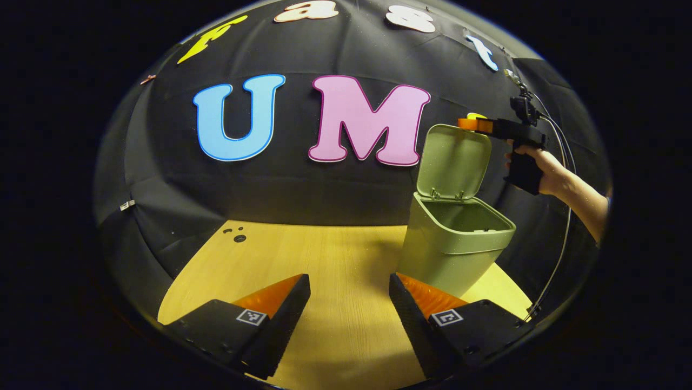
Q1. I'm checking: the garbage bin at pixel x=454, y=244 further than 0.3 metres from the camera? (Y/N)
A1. N

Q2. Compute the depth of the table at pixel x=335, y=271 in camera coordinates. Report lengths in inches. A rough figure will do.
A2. Roughly 19 inches from the viewpoint.

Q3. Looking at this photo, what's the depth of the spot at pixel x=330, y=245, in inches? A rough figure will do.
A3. Roughly 23 inches from the viewpoint.

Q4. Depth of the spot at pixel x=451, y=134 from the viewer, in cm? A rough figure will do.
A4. 32 centimetres.

